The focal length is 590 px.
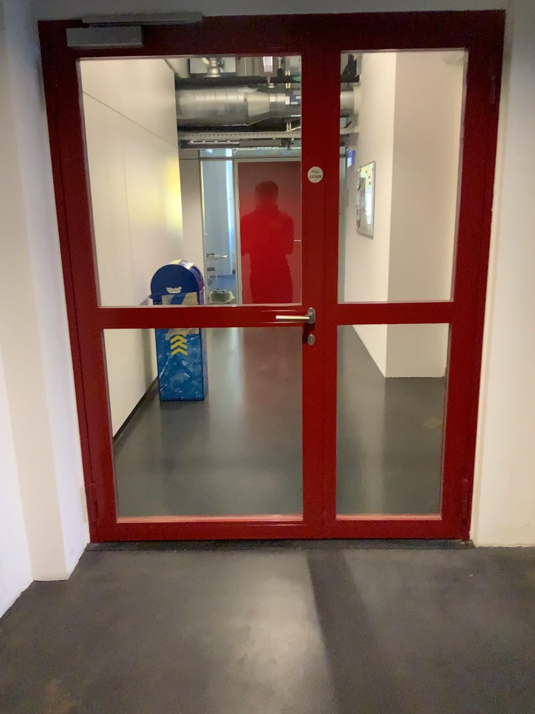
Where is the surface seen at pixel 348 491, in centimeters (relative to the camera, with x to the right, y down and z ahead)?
(43, 73, 321)

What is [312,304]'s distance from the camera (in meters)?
2.45

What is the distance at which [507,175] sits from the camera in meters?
2.29

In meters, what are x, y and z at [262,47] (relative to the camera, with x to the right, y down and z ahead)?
(-0.02, -1.15, 2.22)

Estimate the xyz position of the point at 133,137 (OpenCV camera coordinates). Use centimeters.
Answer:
(-97, -157, 429)

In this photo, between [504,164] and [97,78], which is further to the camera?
[97,78]

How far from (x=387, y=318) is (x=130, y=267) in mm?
2347

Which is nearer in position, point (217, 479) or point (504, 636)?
point (504, 636)

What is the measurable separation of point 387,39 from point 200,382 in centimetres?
309

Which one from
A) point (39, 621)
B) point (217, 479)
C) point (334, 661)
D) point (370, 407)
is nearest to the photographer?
point (334, 661)

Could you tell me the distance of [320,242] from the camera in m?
2.40

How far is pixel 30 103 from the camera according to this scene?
2189 millimetres

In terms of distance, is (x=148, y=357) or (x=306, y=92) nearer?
(x=306, y=92)

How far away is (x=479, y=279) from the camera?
241cm

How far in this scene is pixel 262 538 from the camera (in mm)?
2707

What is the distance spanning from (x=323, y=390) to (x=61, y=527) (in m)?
1.22

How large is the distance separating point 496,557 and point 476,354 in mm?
887

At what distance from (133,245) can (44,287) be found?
2.12 meters

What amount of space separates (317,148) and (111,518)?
184 cm

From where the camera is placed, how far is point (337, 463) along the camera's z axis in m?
3.60

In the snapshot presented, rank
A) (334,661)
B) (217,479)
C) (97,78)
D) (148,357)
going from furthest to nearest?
(148,357)
(97,78)
(217,479)
(334,661)

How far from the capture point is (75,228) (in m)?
2.41

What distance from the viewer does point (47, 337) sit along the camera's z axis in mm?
2328
